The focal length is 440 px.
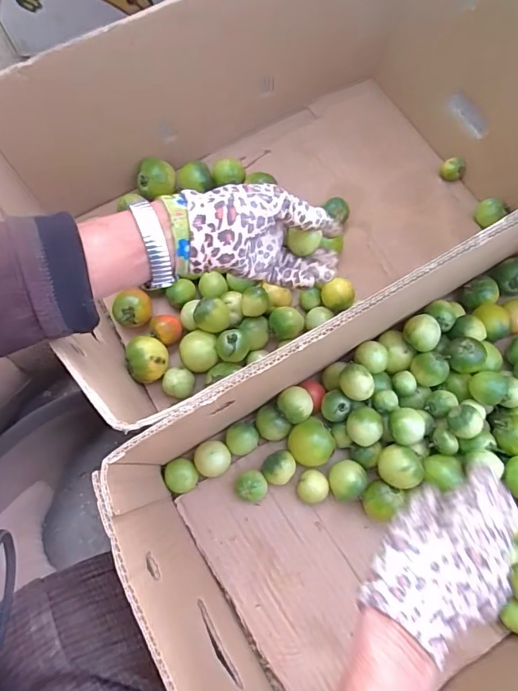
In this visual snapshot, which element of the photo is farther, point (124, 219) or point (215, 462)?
point (215, 462)

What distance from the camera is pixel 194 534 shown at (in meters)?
0.469

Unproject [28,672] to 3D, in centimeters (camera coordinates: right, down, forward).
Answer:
(-17.2, 24.4, 32.6)

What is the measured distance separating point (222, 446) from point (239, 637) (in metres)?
0.186

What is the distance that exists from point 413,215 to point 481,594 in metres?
0.473

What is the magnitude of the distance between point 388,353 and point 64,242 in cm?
35.4

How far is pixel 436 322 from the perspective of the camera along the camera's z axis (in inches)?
18.95

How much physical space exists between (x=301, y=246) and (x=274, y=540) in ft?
1.017

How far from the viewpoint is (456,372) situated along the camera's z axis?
19.06 inches

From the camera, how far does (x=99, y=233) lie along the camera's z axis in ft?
1.010

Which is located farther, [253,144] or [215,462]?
[253,144]

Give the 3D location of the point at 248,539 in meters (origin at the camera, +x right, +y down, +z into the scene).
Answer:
(-0.011, 0.208, 0.472)

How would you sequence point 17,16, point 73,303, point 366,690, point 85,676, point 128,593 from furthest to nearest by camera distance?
point 17,16
point 85,676
point 73,303
point 128,593
point 366,690

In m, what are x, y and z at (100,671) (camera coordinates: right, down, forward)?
(-0.121, 0.249, 0.335)

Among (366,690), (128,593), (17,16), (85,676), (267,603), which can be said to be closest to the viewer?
(366,690)

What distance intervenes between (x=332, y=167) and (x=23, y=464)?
515 mm

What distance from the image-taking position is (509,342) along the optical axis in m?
0.531

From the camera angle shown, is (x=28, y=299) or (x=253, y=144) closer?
(x=28, y=299)

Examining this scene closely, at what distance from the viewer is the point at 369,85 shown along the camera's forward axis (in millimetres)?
639

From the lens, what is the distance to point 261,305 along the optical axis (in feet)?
1.606

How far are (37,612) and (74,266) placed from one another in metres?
0.281

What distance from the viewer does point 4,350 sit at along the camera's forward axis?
0.997ft

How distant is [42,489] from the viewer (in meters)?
0.425
